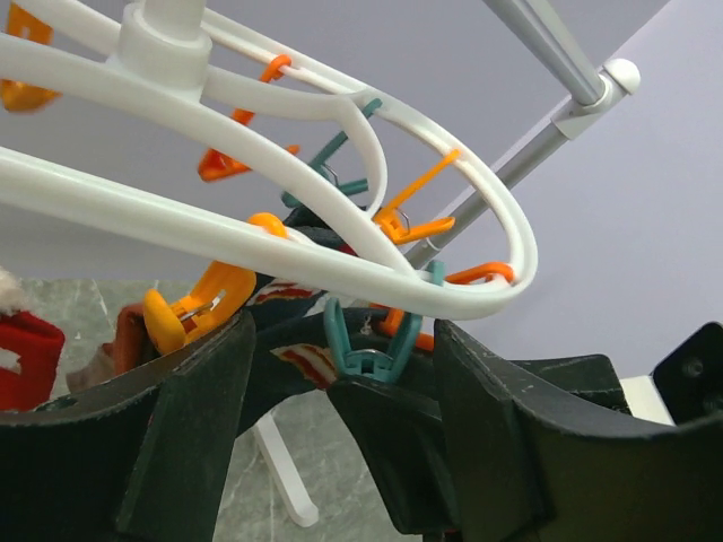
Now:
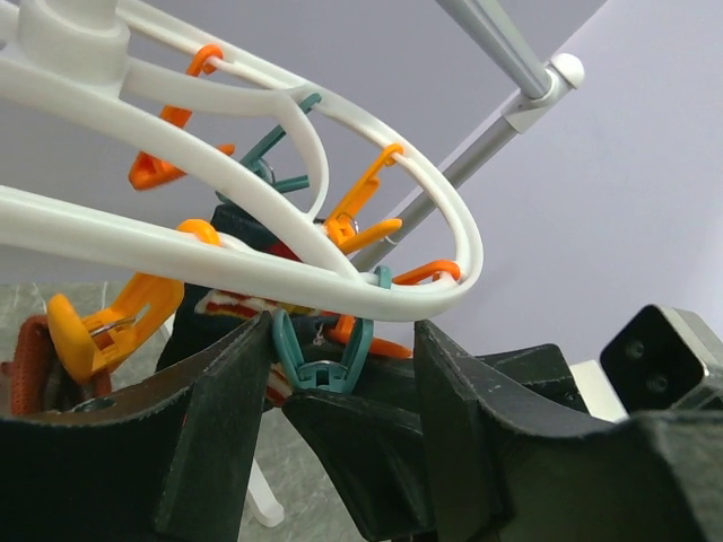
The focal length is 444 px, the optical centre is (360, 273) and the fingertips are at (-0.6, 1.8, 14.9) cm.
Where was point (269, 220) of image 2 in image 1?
[330, 217]
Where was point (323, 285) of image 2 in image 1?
[380, 280]
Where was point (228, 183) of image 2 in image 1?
[293, 181]
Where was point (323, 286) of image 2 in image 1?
[380, 281]
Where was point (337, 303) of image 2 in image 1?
[392, 297]
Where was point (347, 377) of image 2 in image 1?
[392, 368]
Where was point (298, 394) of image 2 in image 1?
[344, 379]
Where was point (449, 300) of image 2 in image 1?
[502, 301]
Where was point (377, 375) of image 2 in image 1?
[419, 368]
